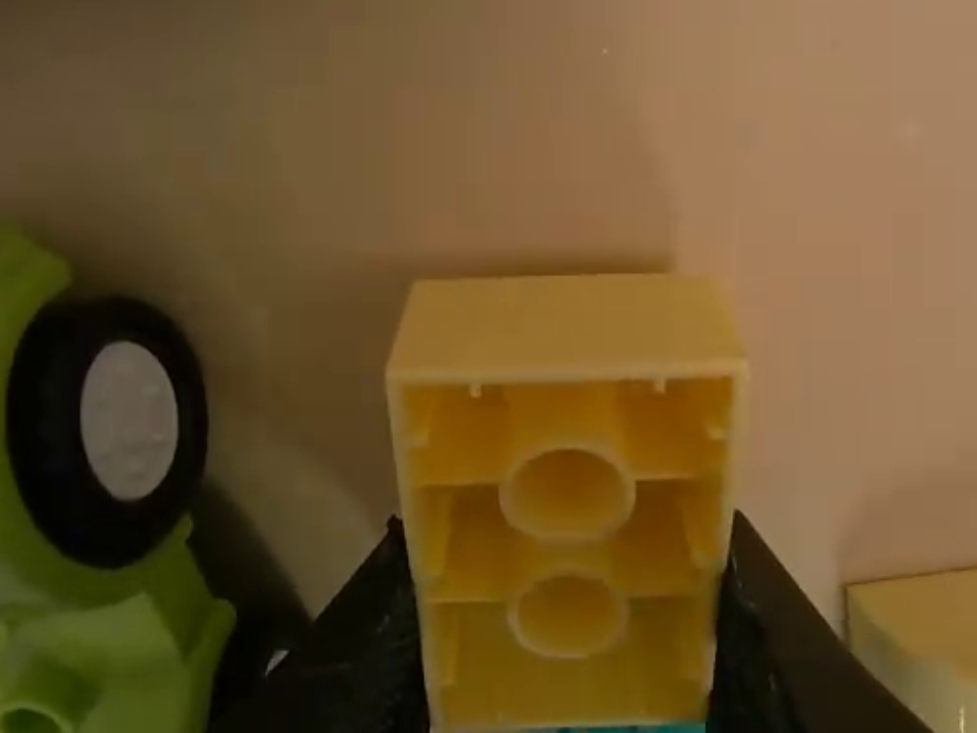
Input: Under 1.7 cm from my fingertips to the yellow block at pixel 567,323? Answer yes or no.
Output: No
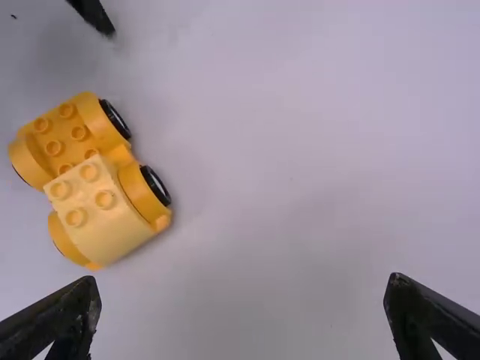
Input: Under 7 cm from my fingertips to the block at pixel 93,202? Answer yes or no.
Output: No
